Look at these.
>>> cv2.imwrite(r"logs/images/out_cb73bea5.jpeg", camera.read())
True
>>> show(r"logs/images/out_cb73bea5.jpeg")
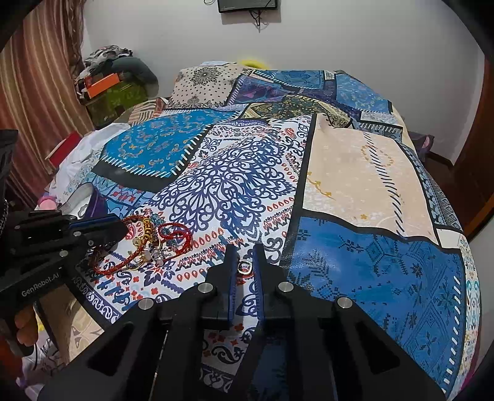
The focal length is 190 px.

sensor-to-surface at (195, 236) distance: 13.1 cm
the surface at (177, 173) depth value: 24.4 cm
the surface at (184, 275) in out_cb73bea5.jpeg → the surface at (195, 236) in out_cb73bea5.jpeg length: 3.0 cm
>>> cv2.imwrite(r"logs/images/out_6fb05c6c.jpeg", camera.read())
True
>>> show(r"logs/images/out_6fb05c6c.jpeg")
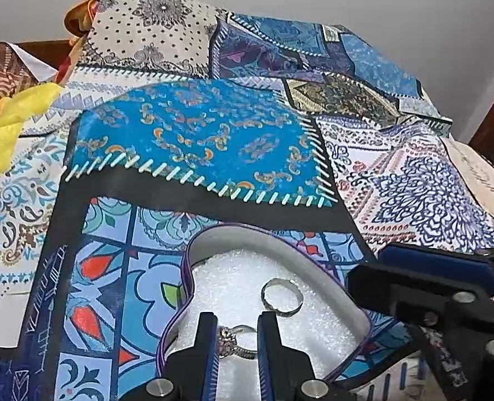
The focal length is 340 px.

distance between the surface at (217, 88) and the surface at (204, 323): 33.6 cm
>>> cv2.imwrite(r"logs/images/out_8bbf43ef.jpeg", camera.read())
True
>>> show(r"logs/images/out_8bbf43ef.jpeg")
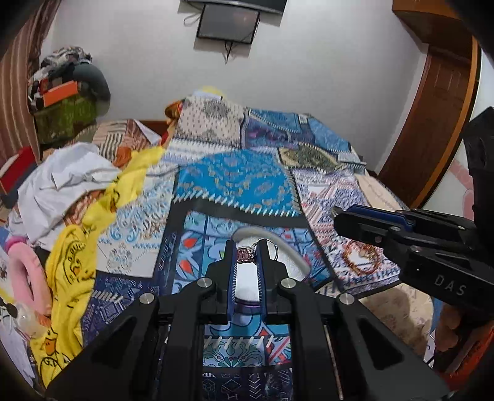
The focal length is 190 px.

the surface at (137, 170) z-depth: 37.9 cm
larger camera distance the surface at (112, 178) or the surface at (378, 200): the surface at (112, 178)
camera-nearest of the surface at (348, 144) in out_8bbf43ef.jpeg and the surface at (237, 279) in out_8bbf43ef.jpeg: the surface at (237, 279) in out_8bbf43ef.jpeg
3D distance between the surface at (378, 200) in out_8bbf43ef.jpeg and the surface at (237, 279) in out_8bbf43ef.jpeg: 40.6 cm
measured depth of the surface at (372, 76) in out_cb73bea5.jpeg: 88.4 cm
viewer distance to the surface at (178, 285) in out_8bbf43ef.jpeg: 18.4 cm
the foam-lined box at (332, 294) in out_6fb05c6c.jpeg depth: 16.3 cm
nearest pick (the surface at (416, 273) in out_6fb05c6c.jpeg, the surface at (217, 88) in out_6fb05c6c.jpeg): the surface at (416, 273) in out_6fb05c6c.jpeg
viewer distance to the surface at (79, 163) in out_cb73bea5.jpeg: 56.1 cm
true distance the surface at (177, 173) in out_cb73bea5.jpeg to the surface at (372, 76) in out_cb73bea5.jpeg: 149.8 cm
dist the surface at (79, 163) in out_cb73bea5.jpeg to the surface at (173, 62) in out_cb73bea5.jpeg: 119.4 cm
